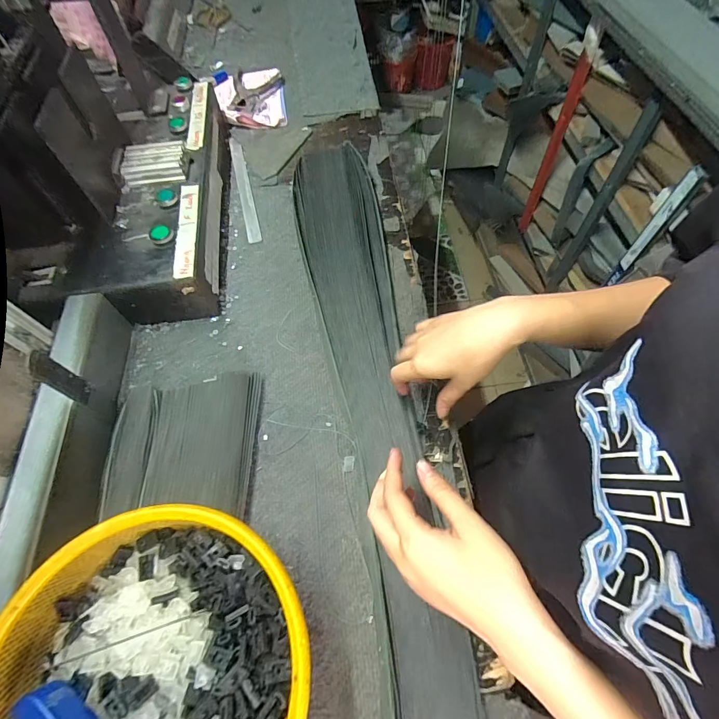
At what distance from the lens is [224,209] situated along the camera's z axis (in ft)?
2.13

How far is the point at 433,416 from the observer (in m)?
0.46

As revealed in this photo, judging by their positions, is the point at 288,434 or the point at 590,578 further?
the point at 288,434

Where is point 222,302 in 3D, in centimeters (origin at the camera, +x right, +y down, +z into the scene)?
(-19.6, -8.2, 54.8)

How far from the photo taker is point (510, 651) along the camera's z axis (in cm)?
24.7

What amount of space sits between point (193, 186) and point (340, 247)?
22.7cm

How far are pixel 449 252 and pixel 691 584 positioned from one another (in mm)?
1928

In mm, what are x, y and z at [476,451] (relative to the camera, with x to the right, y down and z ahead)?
(151, 119, 495)

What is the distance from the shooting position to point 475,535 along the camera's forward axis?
266 millimetres

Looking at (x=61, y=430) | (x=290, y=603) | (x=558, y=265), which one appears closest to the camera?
(x=290, y=603)

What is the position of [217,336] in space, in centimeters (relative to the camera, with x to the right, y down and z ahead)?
(-19.1, -3.1, 51.8)

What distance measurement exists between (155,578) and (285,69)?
1002 mm

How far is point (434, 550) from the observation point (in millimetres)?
265

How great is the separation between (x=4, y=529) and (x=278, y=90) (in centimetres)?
89.2

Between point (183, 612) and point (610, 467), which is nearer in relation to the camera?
point (610, 467)

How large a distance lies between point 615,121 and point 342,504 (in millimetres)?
1045

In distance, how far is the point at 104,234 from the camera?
0.51 m

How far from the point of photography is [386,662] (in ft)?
1.09

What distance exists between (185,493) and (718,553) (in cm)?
40.9

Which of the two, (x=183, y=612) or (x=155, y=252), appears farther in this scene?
(x=155, y=252)

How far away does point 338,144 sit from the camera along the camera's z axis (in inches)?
28.09

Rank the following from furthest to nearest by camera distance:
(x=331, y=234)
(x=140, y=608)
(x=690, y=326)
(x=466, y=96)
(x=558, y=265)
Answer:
(x=466, y=96)
(x=558, y=265)
(x=331, y=234)
(x=140, y=608)
(x=690, y=326)

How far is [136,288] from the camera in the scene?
46.7cm
